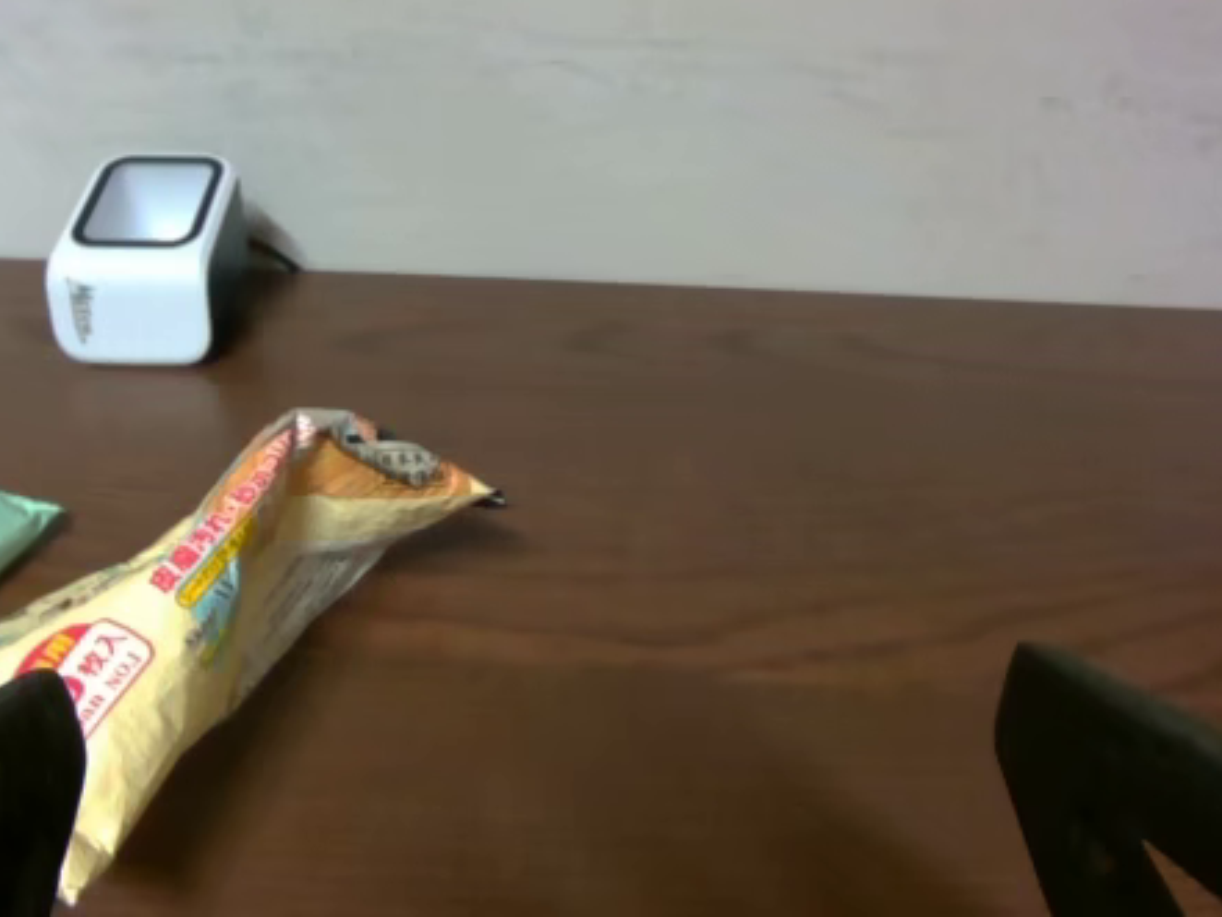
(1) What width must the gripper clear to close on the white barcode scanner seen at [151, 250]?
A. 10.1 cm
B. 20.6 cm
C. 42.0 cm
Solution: A
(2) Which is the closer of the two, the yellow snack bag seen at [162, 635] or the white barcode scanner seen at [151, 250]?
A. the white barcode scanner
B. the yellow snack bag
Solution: B
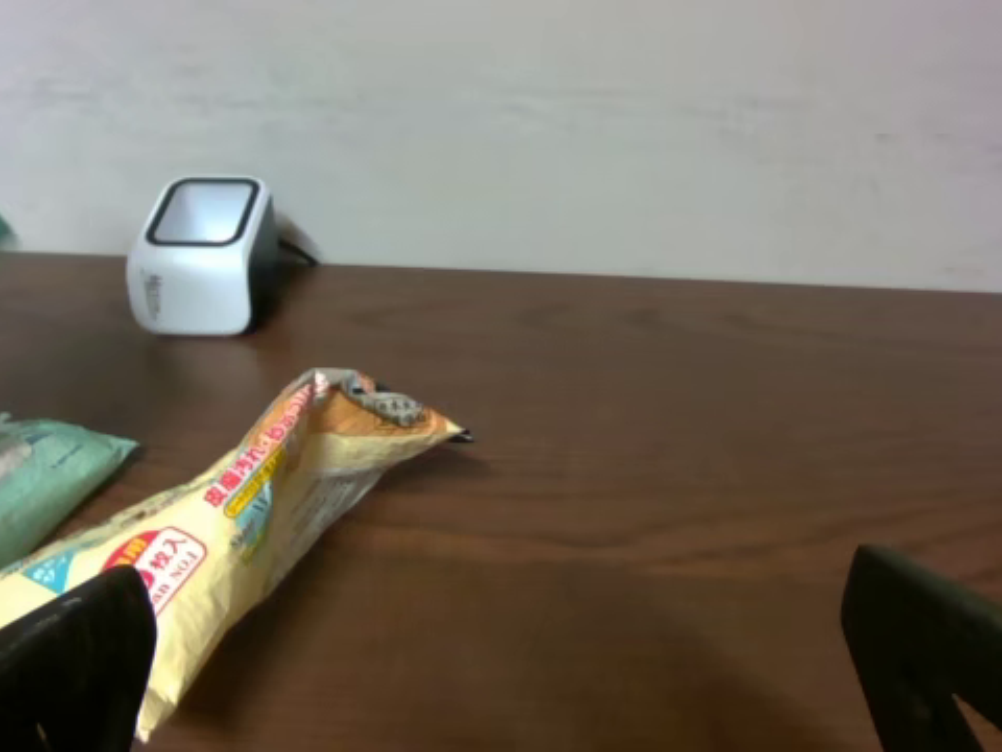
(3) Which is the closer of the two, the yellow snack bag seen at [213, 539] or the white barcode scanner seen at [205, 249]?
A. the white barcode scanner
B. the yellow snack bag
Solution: B
